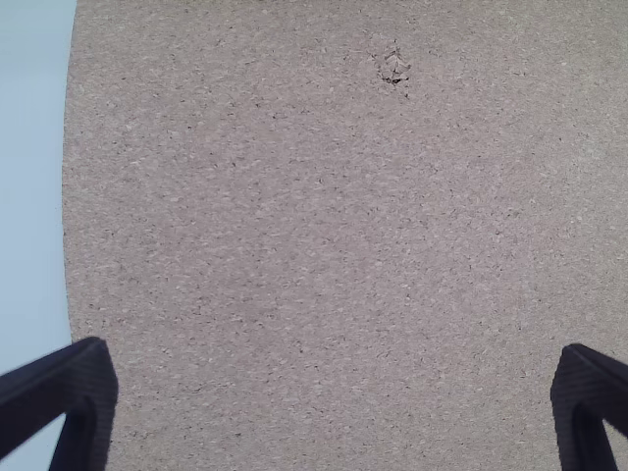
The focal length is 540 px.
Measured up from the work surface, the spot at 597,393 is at 11.2 cm.
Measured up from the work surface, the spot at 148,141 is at 0.0 cm.
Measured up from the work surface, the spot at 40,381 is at 11.1 cm.
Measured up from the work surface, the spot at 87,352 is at 9.4 cm.
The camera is 18.2 cm above the work surface.
